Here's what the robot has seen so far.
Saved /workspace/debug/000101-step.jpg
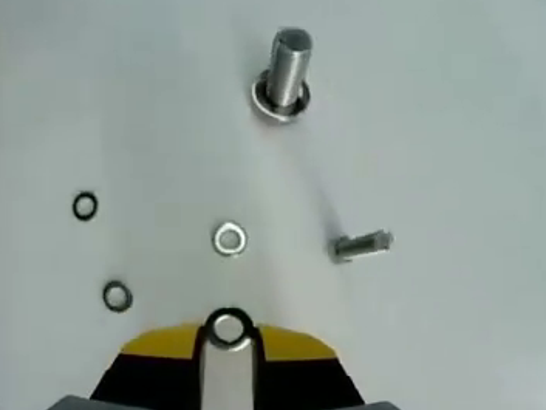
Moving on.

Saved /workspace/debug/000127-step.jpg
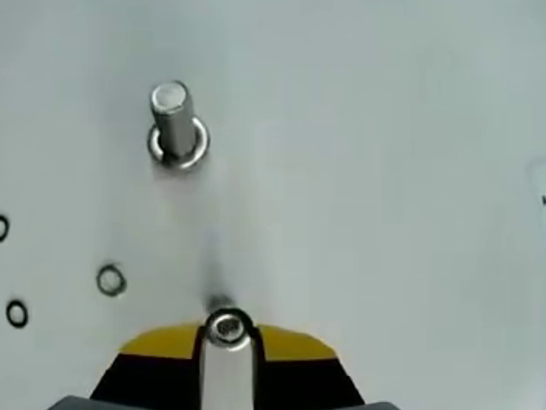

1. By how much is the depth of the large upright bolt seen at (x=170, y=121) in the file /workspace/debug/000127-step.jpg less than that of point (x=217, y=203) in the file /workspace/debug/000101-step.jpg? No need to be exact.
0.05 m.
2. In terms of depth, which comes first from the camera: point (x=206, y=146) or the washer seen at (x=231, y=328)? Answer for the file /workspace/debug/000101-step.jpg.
The washer seen at (x=231, y=328).
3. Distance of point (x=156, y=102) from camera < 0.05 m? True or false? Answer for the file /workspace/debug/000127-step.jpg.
False.
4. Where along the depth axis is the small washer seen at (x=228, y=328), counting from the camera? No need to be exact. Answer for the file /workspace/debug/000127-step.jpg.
0.13 m.
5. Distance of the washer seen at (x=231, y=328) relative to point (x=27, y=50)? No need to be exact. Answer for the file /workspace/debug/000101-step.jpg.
0.27 m.
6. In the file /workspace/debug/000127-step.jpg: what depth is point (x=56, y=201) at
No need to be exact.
0.17 m.
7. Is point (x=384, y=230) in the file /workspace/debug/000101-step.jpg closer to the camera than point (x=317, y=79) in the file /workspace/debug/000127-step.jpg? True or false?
True.
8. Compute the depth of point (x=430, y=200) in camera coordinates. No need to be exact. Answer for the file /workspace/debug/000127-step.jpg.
0.22 m.
